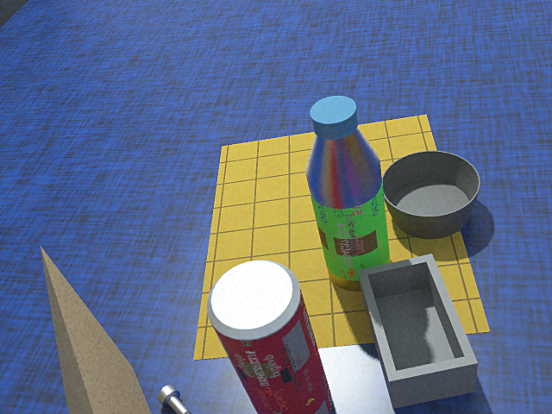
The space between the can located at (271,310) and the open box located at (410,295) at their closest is 39 mm.
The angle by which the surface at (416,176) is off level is 76 deg.
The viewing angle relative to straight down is 47 deg.
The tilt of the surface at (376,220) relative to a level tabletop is 90 deg.
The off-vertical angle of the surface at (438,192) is 90 deg.
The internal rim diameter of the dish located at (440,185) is 79 mm.
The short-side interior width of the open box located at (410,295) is 44 mm.
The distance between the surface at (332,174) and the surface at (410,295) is 127 mm.
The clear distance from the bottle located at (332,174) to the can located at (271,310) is 77 mm.
